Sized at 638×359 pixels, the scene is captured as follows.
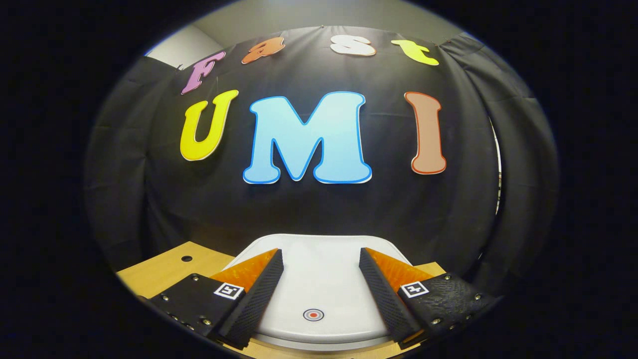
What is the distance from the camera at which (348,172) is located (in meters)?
0.38

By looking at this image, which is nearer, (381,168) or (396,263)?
(396,263)

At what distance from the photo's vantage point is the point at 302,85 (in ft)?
1.29

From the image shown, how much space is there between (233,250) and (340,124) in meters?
0.62

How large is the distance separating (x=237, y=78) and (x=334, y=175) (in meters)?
0.58

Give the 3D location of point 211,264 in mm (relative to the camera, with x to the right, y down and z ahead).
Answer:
(-427, 354, 435)

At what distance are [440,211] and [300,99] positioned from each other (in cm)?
60.1

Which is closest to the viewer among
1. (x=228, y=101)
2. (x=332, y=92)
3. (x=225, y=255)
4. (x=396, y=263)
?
(x=396, y=263)

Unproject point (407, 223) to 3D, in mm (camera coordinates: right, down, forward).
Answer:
(273, 140, 430)

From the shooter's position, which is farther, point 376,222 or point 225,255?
point 225,255

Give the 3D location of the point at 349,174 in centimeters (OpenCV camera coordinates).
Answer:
(6.9, -2.6, 37.9)

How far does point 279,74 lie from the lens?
1.321ft

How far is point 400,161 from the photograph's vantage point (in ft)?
1.28

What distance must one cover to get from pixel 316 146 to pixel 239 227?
381mm

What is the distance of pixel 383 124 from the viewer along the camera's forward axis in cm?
37.7

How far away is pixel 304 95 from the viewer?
392mm

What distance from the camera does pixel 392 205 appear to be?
0.42m

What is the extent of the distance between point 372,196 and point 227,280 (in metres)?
0.39

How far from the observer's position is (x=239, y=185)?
432 millimetres

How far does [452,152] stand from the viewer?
0.38 meters

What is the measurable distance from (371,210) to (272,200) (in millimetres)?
274

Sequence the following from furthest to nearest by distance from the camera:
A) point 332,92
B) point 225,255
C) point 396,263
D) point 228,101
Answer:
point 225,255 > point 228,101 > point 332,92 > point 396,263

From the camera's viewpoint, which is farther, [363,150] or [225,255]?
[225,255]
